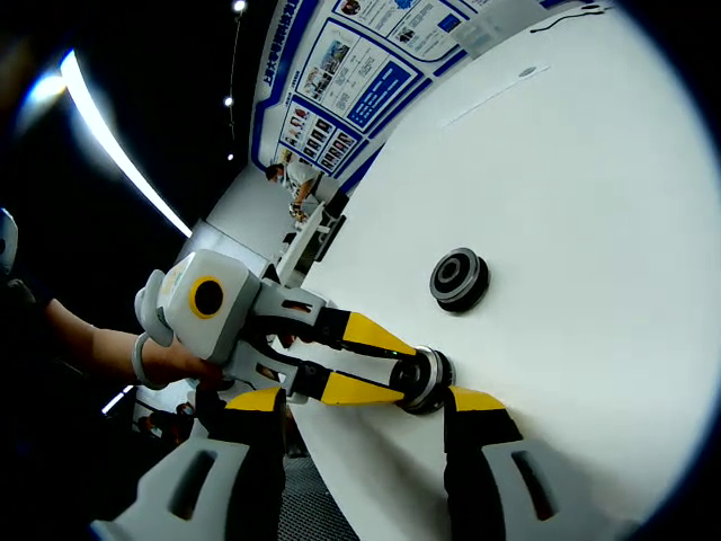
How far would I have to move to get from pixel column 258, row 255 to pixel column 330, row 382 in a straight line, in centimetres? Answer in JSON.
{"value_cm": 429.7}
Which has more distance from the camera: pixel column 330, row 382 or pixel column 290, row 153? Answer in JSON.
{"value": "pixel column 290, row 153"}
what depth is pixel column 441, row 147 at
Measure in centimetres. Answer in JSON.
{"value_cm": 34.8}
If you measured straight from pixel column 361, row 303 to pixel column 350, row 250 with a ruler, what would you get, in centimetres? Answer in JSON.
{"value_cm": 18.1}
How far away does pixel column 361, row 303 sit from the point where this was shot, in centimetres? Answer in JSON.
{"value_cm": 29.3}
